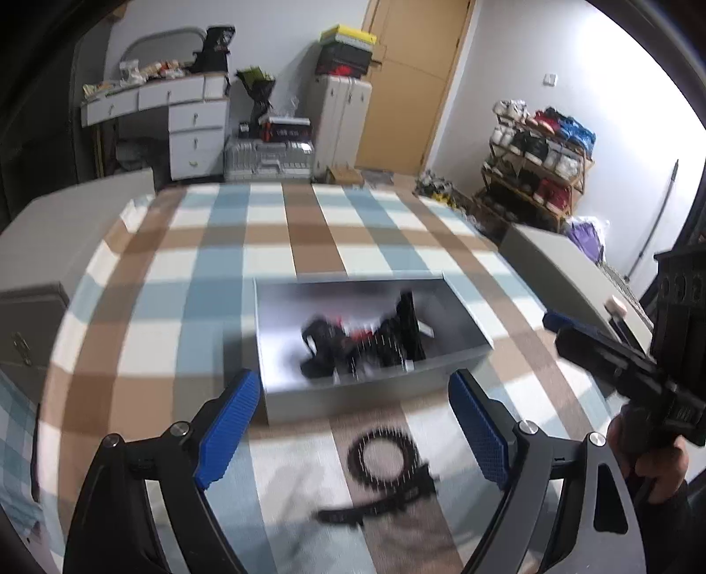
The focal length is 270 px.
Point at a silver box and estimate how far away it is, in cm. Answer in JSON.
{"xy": [285, 305], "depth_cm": 22.9}
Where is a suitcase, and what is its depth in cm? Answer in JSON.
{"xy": [336, 102], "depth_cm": 124.3}
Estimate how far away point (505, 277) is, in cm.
42.8
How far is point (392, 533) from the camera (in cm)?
13.9
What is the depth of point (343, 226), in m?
0.426
